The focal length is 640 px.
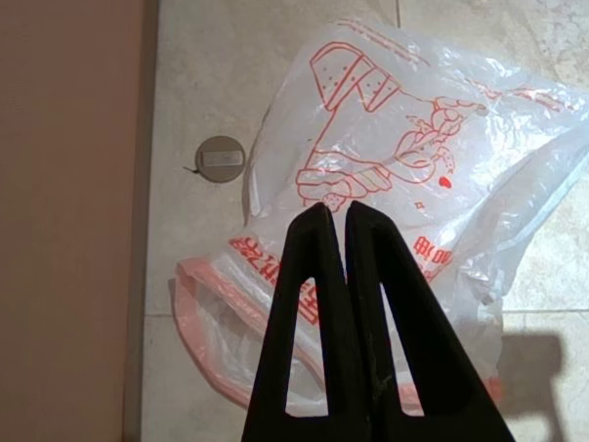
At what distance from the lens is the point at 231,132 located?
749 mm

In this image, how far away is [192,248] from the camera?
697 mm

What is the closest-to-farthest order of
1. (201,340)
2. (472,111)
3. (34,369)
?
(34,369), (201,340), (472,111)

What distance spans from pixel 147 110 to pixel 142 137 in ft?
0.13

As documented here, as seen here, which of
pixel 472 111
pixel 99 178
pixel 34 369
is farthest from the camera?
pixel 472 111

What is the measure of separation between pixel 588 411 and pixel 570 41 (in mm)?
455

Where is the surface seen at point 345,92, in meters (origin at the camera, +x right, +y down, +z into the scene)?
(0.051, -0.132, 0.666)

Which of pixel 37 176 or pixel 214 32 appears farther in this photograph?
pixel 214 32

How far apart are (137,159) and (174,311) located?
0.16 m

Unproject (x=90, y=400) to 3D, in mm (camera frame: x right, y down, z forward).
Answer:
(-166, 145, 506)

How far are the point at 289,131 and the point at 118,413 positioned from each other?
323 mm

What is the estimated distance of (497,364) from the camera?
0.68 meters

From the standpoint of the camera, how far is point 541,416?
0.66 m

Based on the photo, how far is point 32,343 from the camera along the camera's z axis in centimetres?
41.2

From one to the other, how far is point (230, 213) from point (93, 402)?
0.27 metres

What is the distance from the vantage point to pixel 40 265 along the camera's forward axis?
0.43m

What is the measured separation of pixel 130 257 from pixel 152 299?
63mm

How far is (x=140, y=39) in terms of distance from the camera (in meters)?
0.70

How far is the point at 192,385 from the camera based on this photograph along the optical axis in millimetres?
650

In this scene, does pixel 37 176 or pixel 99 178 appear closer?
pixel 37 176

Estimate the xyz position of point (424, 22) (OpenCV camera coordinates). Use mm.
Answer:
(161, -248, 817)

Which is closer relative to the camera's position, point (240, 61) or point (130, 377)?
point (130, 377)

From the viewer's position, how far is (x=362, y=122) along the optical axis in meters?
0.66
